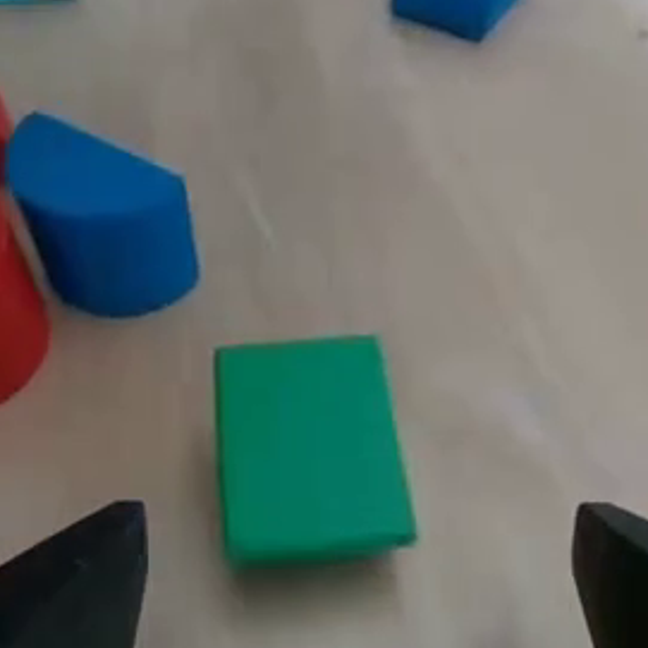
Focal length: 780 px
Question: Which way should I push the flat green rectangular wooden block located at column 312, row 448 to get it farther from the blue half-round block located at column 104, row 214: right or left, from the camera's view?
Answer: right

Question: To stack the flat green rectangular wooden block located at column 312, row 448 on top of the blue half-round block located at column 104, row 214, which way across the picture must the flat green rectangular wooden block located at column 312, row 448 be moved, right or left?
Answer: left

